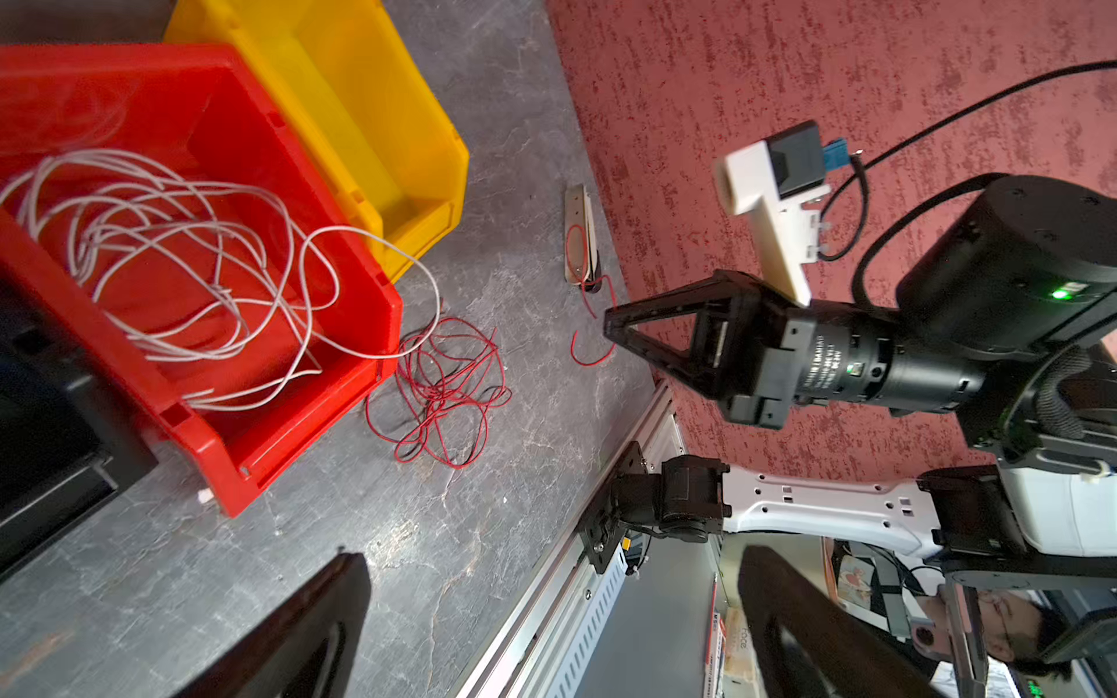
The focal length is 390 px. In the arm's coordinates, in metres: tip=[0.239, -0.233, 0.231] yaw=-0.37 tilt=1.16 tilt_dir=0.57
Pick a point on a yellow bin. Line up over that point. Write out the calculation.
Yellow bin: pixel (323, 52)
Where the gripper would land: (233, 534)
Offset right in the image ≈ -0.026 m (measured parallel to the ground, though from here the point appears right of the landing spot)
Offset up in the image ≈ 0.314 m
Image right, in the arm's axes = (cos(yaw), sin(yaw)) = (cos(-0.37), sin(-0.37)) = (0.932, -0.362)
Image up, in the arm's axes = (-sin(yaw), cos(yaw)) = (0.362, 0.932)
Move = offset right × image right + offset up × image up = -0.026 × (0.932, -0.362) + 0.314 × (0.362, 0.932) = (0.089, 0.302) m
Goal = tip + move = (0.239, -0.233) + (0.089, 0.302) = (0.328, 0.069) m
Distance to move = √(0.089² + 0.302²) = 0.315 m
Lined up already (within 0.02 m)? 0.315 ≥ 0.02, so no
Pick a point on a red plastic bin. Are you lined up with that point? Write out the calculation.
Red plastic bin: pixel (176, 105)
Where the gripper would land: (233, 534)
Offset right in the image ≈ -0.083 m
Offset up in the image ≈ 0.187 m
Image right, in the arm's axes = (cos(yaw), sin(yaw)) = (cos(-0.37), sin(-0.37)) = (0.932, -0.362)
Image up, in the arm's axes = (-sin(yaw), cos(yaw)) = (0.362, 0.932)
Move = offset right × image right + offset up × image up = -0.083 × (0.932, -0.362) + 0.187 × (0.362, 0.932) = (-0.010, 0.204) m
Goal = tip + move = (0.239, -0.233) + (-0.010, 0.204) = (0.229, -0.029) m
Distance to move = √((-0.010)² + 0.204²) = 0.204 m
Lined up (within 0.02 m)? 0.204 ≥ 0.02, so no
